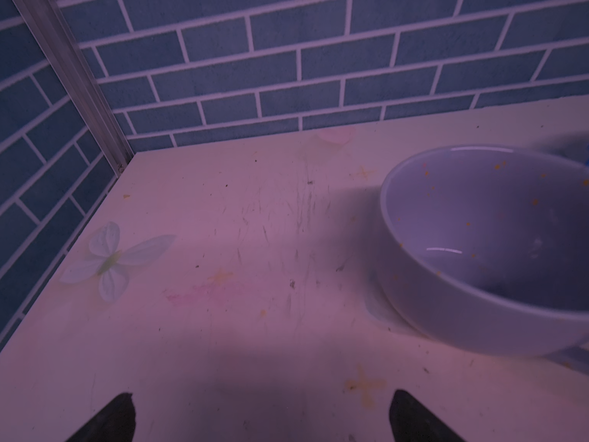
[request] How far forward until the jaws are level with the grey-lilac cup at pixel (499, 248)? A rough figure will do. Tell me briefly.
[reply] Something like 95 mm.
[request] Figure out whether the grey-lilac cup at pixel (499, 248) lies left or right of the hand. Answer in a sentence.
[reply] The answer is right.
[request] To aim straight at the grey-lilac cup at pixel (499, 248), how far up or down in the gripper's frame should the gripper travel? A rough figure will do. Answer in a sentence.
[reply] That's 6 mm up, gripper frame.
